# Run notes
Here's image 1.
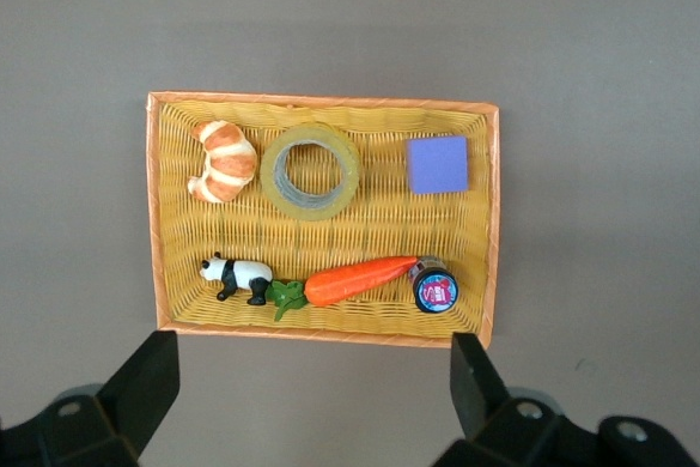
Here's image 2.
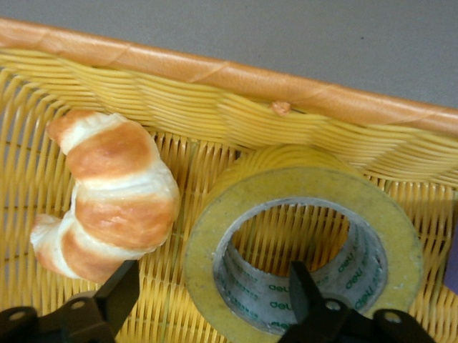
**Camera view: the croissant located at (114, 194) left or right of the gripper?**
It's left for the croissant located at (114, 194).

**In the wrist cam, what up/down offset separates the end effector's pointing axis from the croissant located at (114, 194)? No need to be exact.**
Approximately 5 cm up.

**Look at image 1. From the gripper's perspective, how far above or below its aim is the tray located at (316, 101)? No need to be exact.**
You need 12 cm up.

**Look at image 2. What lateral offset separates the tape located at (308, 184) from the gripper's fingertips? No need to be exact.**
Approximately 4 cm right.

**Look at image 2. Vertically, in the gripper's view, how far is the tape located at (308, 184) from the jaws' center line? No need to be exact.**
Nudge it 6 cm up.

